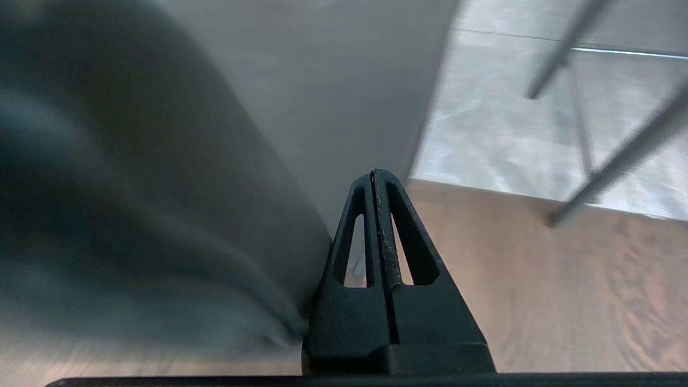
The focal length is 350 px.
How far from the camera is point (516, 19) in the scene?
47.16 inches

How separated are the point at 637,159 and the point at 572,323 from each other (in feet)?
1.23

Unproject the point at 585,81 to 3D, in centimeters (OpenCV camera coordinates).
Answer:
(73.7, -34.6, 106.3)

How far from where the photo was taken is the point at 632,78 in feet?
3.49

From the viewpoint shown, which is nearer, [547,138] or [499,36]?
[547,138]

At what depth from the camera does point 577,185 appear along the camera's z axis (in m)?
0.90

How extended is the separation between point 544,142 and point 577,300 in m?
0.43

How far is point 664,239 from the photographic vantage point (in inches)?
32.60

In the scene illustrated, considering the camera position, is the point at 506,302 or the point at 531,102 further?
the point at 531,102

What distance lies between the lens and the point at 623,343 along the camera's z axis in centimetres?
72.8

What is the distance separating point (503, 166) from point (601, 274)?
0.34 meters

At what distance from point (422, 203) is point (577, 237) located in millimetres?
377

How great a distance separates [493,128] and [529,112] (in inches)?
5.19

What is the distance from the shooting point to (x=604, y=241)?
83.0cm

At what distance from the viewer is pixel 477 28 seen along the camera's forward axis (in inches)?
46.39

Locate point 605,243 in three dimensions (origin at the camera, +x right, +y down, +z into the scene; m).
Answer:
(0.623, 0.118, 0.827)

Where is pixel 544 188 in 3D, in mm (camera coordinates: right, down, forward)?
(514, -14, 896)

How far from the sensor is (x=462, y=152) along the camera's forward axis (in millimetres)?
952

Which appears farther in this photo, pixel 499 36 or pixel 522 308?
pixel 499 36

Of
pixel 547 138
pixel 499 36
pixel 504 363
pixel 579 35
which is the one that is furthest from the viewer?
pixel 499 36

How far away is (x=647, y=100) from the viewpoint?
1024 mm

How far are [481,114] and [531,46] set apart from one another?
35.7 centimetres

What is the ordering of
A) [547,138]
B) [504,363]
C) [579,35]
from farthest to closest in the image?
1. [547,138]
2. [579,35]
3. [504,363]
